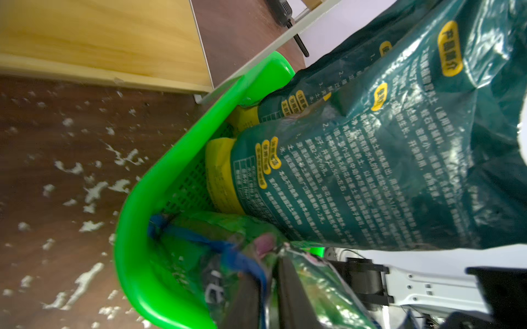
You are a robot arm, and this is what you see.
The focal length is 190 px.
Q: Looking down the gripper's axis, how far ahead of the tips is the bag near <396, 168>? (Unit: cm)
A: 5.4 centimetres
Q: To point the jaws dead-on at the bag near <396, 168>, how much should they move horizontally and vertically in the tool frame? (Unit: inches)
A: right 3.7 inches, up 1.0 inches
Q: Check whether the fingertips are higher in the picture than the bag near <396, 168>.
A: no
